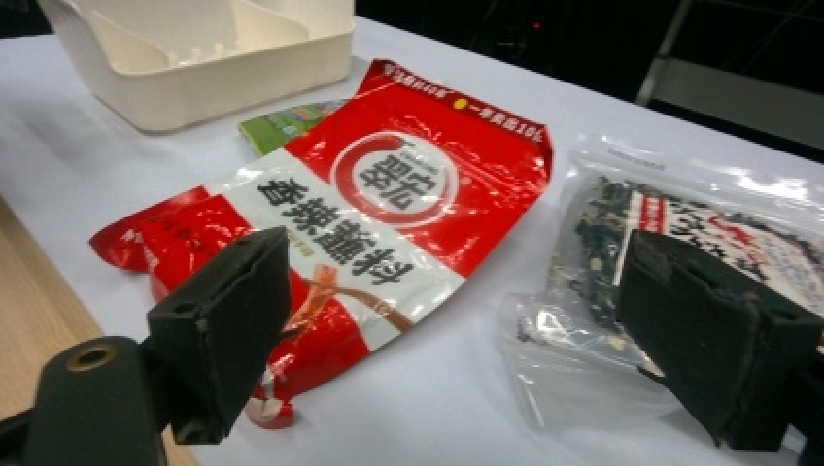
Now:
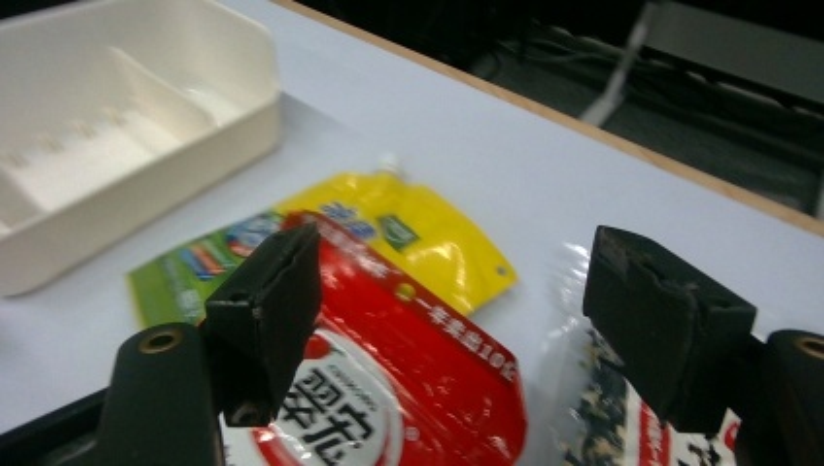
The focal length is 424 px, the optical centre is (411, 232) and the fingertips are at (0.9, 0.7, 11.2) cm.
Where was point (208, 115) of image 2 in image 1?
[304, 28]
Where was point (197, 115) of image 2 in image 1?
[294, 28]
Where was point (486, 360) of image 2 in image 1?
[522, 133]
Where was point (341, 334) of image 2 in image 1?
[409, 133]
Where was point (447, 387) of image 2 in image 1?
[492, 155]
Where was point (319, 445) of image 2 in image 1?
[393, 198]
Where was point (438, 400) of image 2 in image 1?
[485, 163]
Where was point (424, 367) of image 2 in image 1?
[474, 146]
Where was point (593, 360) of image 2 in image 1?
[604, 187]
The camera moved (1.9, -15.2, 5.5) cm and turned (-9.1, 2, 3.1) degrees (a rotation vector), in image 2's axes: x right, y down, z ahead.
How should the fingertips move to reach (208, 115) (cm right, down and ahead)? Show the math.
Match in image 1: (304, 28)
Lens distortion: small
Without the rotation = (304, 28) rotated by (9.1, -2, -3.1) degrees = (263, -58)
Disparity in y = -58 − 115 = -173 px
Pixels from centre = -58 − 232 = -290 px
Depth = (focal length × move down − pixels from centre × move ahead) ÷ disparity = (424 × (-15.2) − (-290) × 5.5) ÷ (-173) = (-6444.8 − (-1595)) ÷ (-173) = -4849.8 ÷ (-173) = 28.0 cm
Right of the camera = (x − centre x) × depth ÷ focal length = (208 − 411) × 28.0 ÷ 424 = -13.4 cm
Down from the camera = (y − centre y) × depth ÷ focal length = (115 − 232) × 28.0 ÷ 424 = -7.7 cm
Offset = (right, down, depth) − fingertips = (-13.4, -7.7, 28.0) − (0.9, 0.7, 11.2) = (-14.3, -8.4, 16.8) cm
Would closing now pinch that exact spot? no
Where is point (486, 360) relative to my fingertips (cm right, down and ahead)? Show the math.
Match in image 1: (522, 133)
Lens distortion: small
Without the rotation = (522, 133) rotated by (9.1, -2, -3.1) degrees = (504, 54)
Disparity in y = 54 − 360 = -306 px
Pixels from centre = 54 − 232 = -178 px
Depth = (focal length × move down − pixels from centre × move ahead) ÷ disparity = (424 × (-15.2) − (-178) × 5.5) ÷ (-306) = (-6444.8 − (-979)) ÷ (-306) = -5465.8 ÷ (-306) = 17.9 cm
Right of the camera = (x − centre x) × depth ÷ focal length = (486 − 411) × 17.9 ÷ 424 = 3.2 cm
Down from the camera = (y − centre y) × depth ÷ focal length = (360 − 232) × 17.9 ÷ 424 = 5.4 cm
Offset = (right, down, depth) − fingertips = (3.2, 5.4, 17.9) − (0.9, 0.7, 11.2) = (2.3, 4.7, 6.7) cm
Would closing now pinch that exact spot? no
